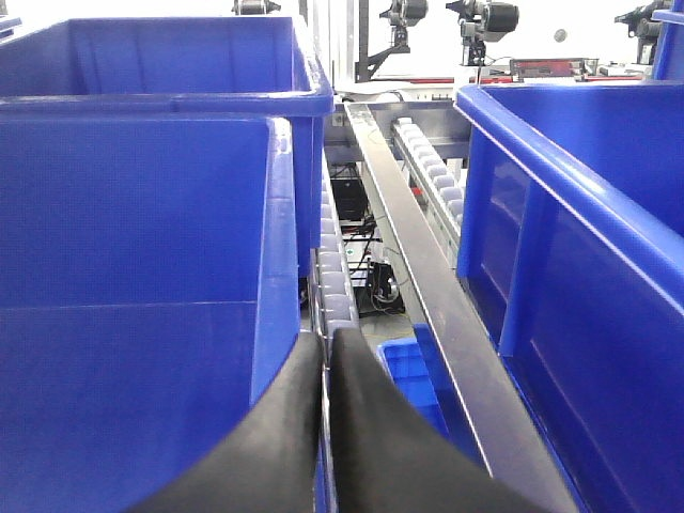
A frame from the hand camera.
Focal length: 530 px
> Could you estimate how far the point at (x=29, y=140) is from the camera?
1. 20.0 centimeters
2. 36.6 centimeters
2
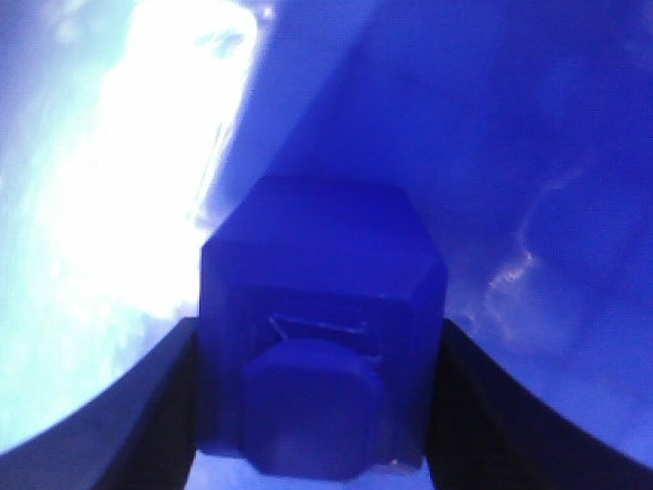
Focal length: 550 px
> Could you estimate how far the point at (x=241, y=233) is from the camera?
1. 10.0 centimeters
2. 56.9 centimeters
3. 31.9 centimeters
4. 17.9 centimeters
1
